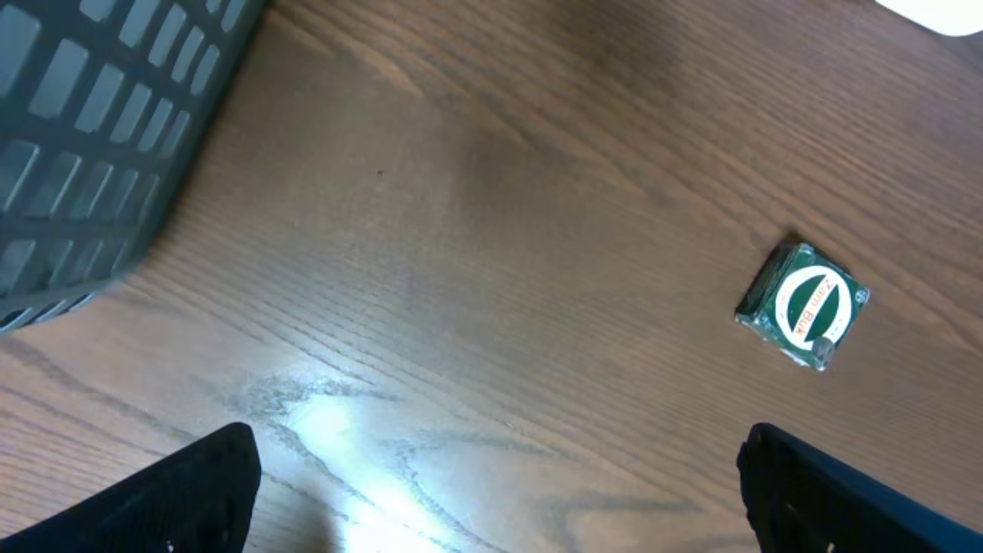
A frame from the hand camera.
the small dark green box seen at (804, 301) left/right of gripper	right
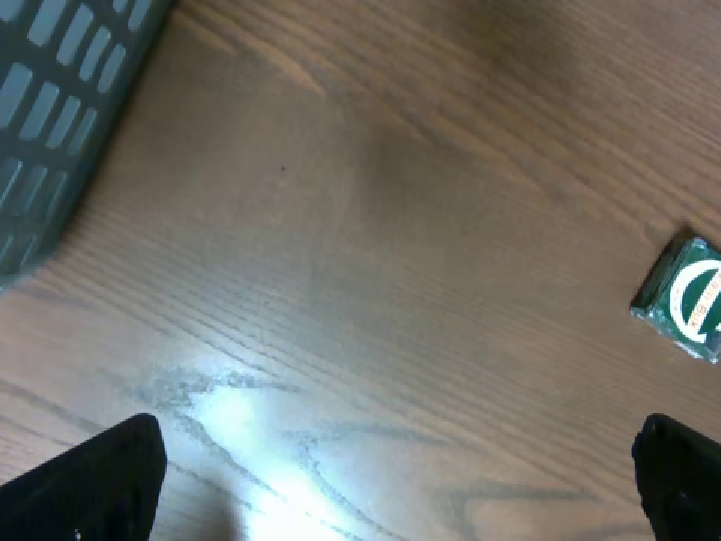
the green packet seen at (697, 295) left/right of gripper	right
